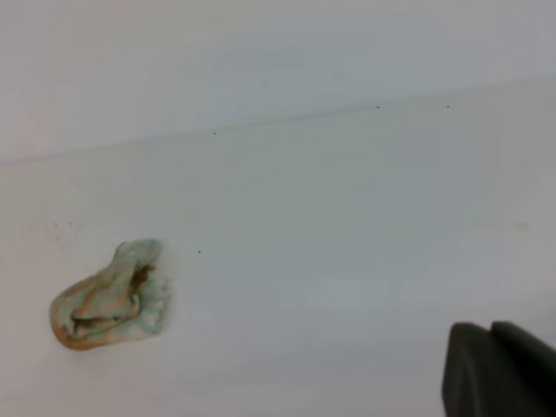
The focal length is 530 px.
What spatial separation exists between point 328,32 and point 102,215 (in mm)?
266

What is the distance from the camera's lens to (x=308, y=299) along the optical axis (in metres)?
0.356

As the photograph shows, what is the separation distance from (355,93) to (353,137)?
0.174 feet

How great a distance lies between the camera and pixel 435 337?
0.322 metres

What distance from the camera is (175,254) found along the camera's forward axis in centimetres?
40.8

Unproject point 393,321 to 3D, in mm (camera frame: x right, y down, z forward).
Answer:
(79, 61, 334)

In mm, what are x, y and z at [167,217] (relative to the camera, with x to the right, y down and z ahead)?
(-86, -5, 449)

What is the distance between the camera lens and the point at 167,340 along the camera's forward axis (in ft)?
1.128

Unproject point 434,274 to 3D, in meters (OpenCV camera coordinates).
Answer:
(0.113, 0.034, 0.361)

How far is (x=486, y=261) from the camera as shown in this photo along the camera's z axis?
363mm

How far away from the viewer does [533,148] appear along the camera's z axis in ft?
1.451

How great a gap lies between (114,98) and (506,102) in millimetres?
385

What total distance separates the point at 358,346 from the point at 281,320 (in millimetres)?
53

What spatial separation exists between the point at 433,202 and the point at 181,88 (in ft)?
0.904

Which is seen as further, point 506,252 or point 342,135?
point 342,135

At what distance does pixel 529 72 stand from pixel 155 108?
14.50 inches

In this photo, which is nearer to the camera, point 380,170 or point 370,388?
point 370,388

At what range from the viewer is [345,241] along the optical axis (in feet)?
1.302

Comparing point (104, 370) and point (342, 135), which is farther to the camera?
point (342, 135)

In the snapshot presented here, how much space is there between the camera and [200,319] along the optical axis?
1.159 ft

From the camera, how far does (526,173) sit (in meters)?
0.421
